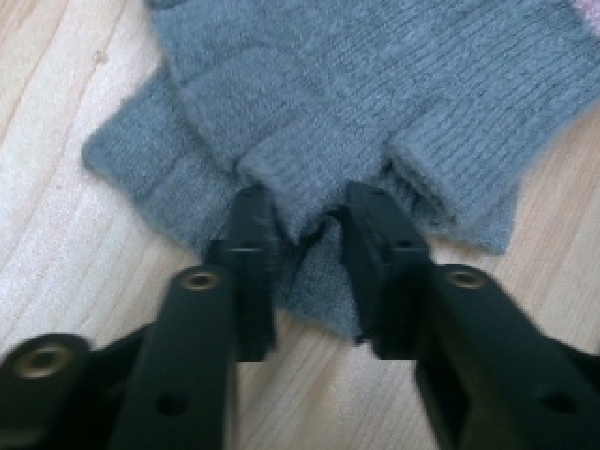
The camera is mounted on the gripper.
Prompt: How far back from the lens is the spot at pixel (x=280, y=359)?
Response: 11.4 centimeters

Prompt: quick q: the glove @ (x=353, y=104) under 7 centimeters from the cam? Answer yes or no.
Response: No

Prompt: Give me the depth of the spot at pixel (x=546, y=390).
Response: 5.2 centimeters

